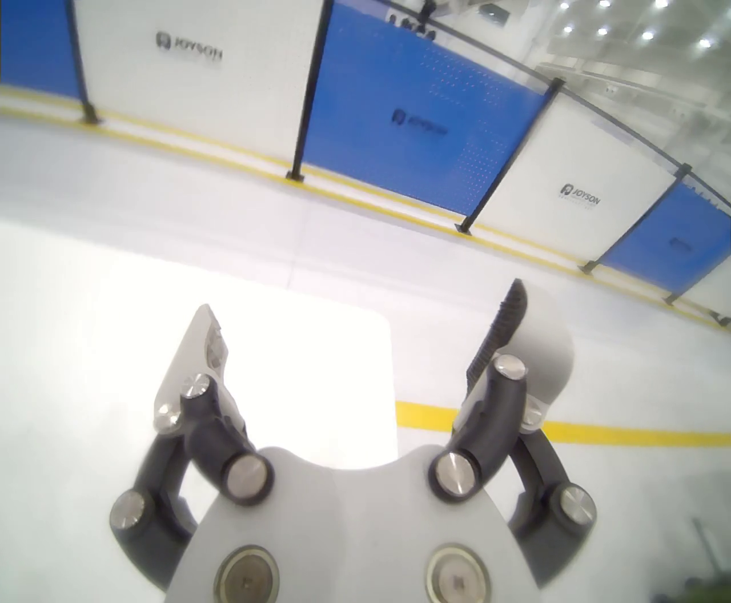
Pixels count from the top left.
The camera is separated from the bright table at pixel (296, 353) by 38 centimetres.
From where the picture was taken, pixel (449, 193) is about 211 centimetres away.
Pixel (298, 386) appears at a camera distance of 35 centimetres.
Checking pixel (553, 441) against pixel (385, 234), the farther from the camera turns out to be pixel (385, 234).
Of the two, pixel (577, 192) and pixel (264, 327), the one nearest the camera is pixel (264, 327).
The 3D distance between pixel (553, 441) and pixel (298, 386) comes to 137 centimetres.
The estimated depth of pixel (379, 304) from the camera is 141 centimetres.
